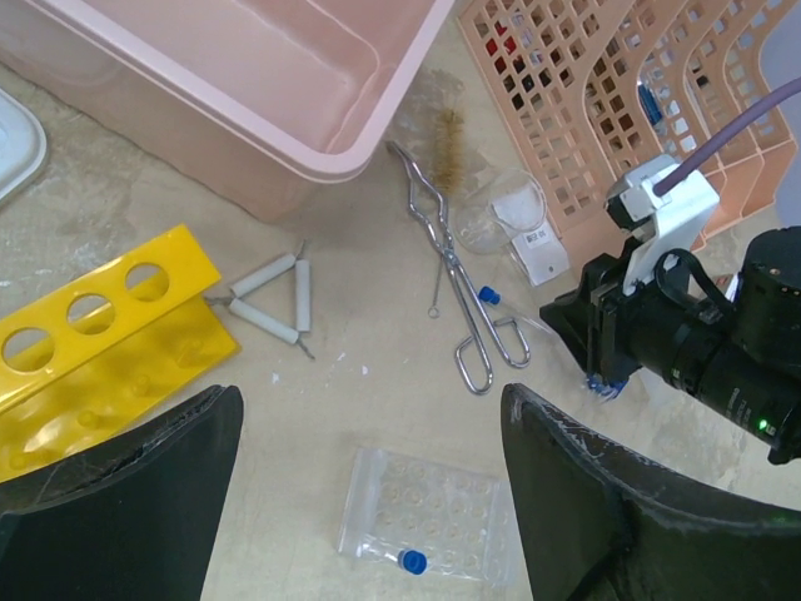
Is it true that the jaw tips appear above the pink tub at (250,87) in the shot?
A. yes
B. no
B.

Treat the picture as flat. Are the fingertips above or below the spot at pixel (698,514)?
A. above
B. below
A.

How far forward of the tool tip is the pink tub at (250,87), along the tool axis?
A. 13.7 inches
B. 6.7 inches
A.

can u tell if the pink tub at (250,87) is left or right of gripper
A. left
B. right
A.

